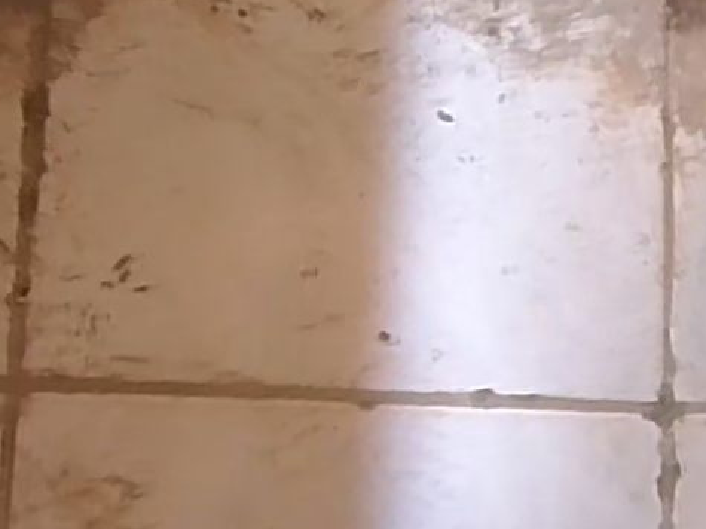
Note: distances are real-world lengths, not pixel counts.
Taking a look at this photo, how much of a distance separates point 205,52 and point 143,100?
0.121 feet

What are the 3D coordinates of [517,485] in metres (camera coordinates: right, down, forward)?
(0.076, 0.101, 0.428)

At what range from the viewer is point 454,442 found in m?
0.43

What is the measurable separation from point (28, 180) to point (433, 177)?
187mm

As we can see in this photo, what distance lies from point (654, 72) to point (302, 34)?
0.574 feet

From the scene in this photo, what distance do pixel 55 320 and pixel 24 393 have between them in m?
0.04

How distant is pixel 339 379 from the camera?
1.398 ft

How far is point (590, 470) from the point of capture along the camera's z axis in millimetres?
434

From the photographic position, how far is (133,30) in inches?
16.66

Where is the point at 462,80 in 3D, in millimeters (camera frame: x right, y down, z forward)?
(53, -89, 438)

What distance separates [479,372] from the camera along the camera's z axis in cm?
43.6

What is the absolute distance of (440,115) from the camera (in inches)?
17.17

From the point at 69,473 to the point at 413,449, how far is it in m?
0.15

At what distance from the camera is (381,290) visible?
1.416ft

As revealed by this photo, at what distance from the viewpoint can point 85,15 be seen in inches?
16.54

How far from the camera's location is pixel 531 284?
17.28 inches

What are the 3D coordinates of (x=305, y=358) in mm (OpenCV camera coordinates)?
(-22, 43, 424)

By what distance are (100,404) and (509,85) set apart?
9.54 inches
